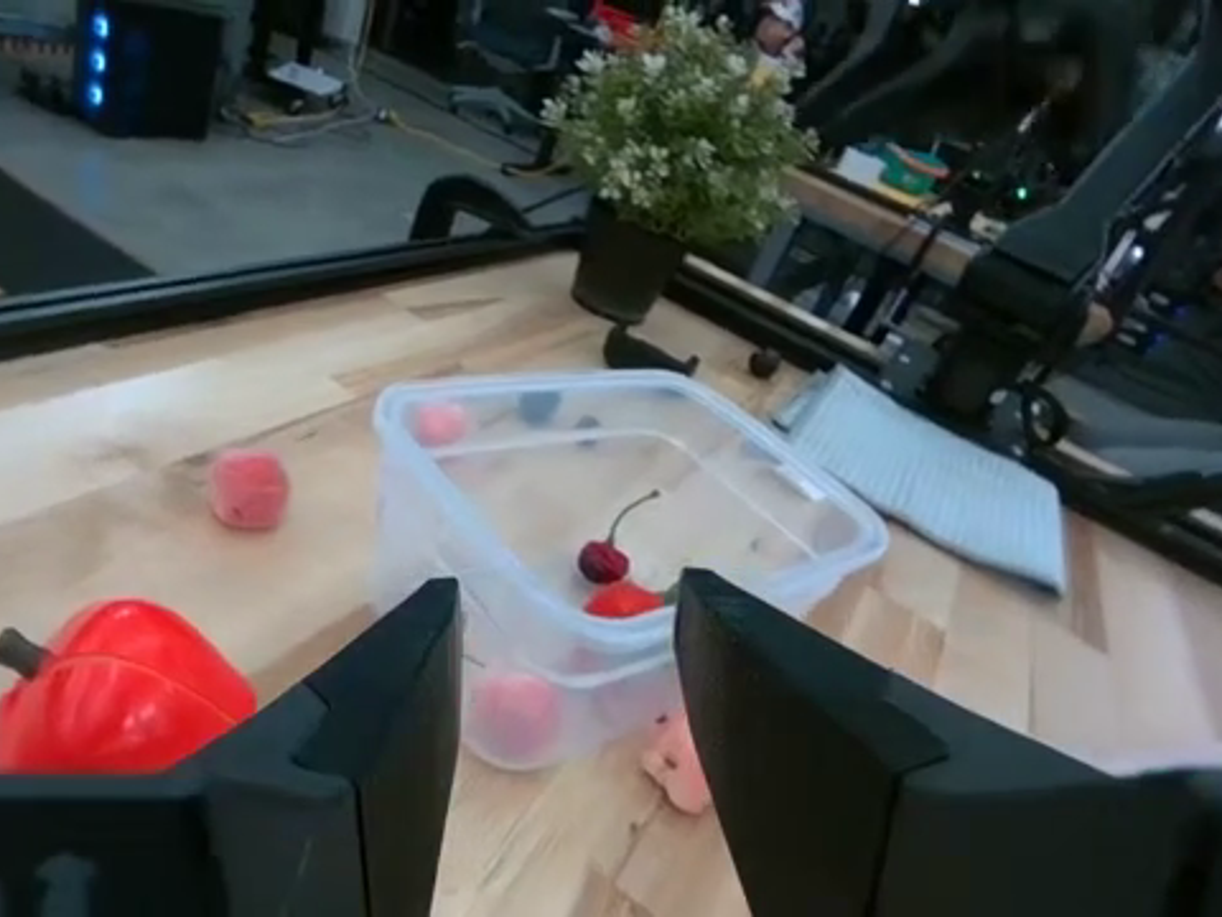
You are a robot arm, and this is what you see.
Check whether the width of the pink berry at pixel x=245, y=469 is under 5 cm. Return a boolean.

true

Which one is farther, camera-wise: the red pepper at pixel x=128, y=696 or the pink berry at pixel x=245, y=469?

pink berry

